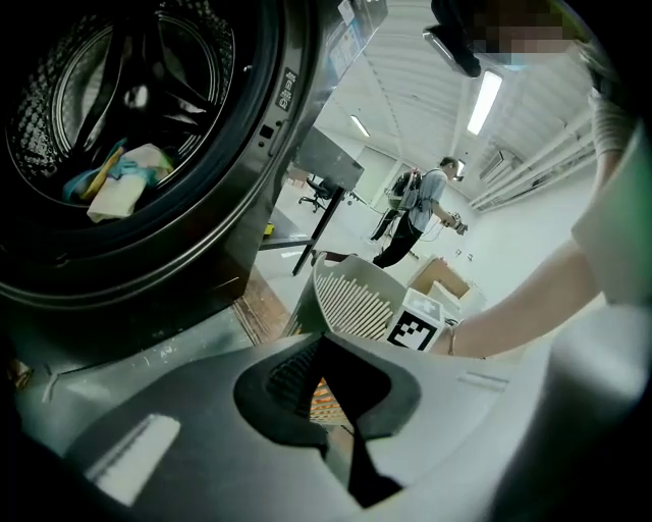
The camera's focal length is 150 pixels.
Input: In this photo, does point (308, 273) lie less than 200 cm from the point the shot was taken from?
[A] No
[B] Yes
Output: [B] Yes
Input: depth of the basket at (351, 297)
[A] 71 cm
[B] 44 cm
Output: [B] 44 cm
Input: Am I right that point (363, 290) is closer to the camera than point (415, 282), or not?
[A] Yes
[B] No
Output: [A] Yes
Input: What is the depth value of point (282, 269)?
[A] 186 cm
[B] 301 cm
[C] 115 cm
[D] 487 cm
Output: [C] 115 cm
